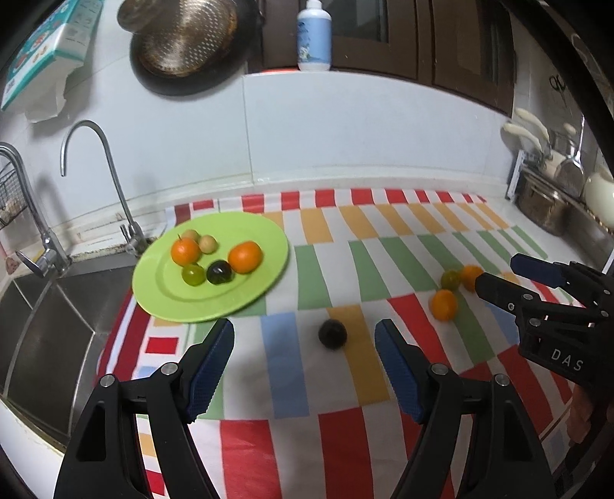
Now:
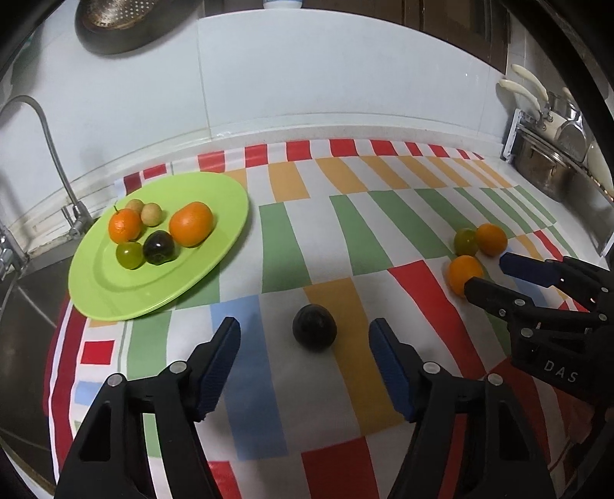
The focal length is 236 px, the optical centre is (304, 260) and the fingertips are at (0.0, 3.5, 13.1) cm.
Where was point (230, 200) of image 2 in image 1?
[273, 241]
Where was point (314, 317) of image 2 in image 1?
[333, 326]
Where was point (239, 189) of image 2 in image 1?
[279, 232]
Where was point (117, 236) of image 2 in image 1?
[180, 258]
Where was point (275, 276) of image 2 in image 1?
[307, 299]
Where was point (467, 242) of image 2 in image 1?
[450, 280]
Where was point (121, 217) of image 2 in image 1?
[183, 244]
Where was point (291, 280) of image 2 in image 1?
[318, 302]
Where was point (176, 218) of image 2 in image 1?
[234, 252]
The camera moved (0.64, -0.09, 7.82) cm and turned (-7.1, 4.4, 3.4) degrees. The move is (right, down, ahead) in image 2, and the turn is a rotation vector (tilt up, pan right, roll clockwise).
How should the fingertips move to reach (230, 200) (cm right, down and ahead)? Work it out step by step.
Match in image 1: (273, 241)
Lens distortion: too large to triangulate
Depth by eye ≈ 22.6 cm
Right of the camera ≈ -7.5 cm
Down from the camera ≈ -6.1 cm
Offset = (right, down, depth) - fingertips = (-7.5, -6.1, 22.6) - (0.0, 3.5, 13.1) = (-7.5, -9.6, 9.5) cm
Would closing now pinch that exact spot? no
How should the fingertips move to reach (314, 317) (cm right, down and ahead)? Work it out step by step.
Match in image 1: (333, 326)
Lens distortion: small
Without the rotation = (333, 326) rotated by (7.1, -4.4, -3.4) degrees = (317, 294)
Shift in y = 294 - 317 = -23 px
Pixels from centre = 294 - 260 = 34 px
Depth = (focal length * move down - pixels from centre * move ahead) / shift = (236 * (-0.09) - 34 * 7.82) / (-23) = (-21.24 - 265.88) / (-23) = -287.12 / (-23) = 12.5 cm
Right of the camera = (x - centre x) * depth / focal length = (314 - 304) * 12.5 / 236 = 0.5 cm
Down from the camera = (y - centre y) * depth / focal length = (317 - 260) * 12.5 / 236 = 3.0 cm
Offset = (right, down, depth) - fingertips = (0.5, 3.0, 12.5) - (0.0, 3.5, 13.1) = (0.5, -0.5, -0.6) cm
Would closing now pinch that exact spot? yes
